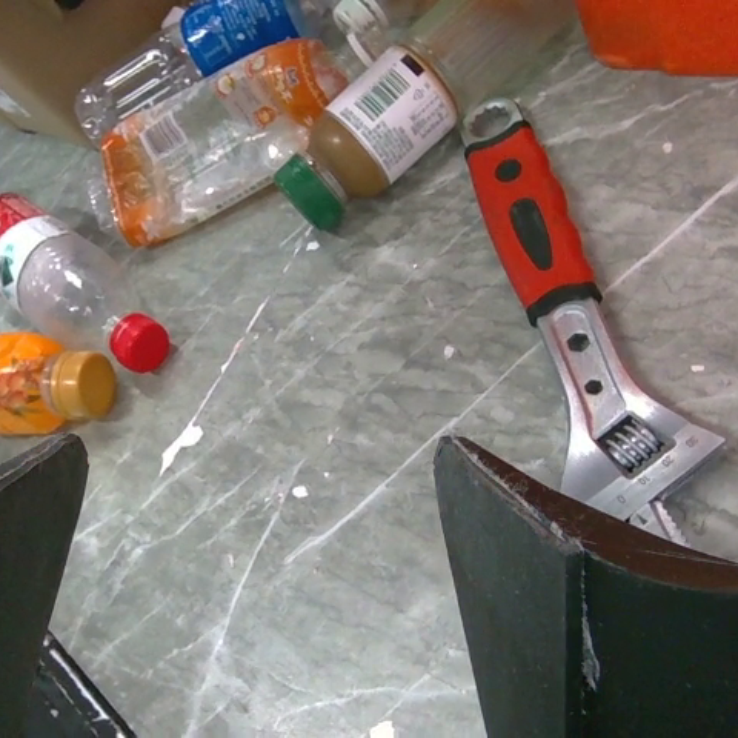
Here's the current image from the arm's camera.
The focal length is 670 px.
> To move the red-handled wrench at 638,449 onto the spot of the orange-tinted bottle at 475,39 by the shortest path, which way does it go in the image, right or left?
left
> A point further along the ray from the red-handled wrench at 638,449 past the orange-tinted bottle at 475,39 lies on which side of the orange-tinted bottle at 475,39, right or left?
left
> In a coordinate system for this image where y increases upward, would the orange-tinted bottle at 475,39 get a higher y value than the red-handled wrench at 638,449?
yes
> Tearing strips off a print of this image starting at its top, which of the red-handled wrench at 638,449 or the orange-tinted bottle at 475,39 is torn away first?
the orange-tinted bottle
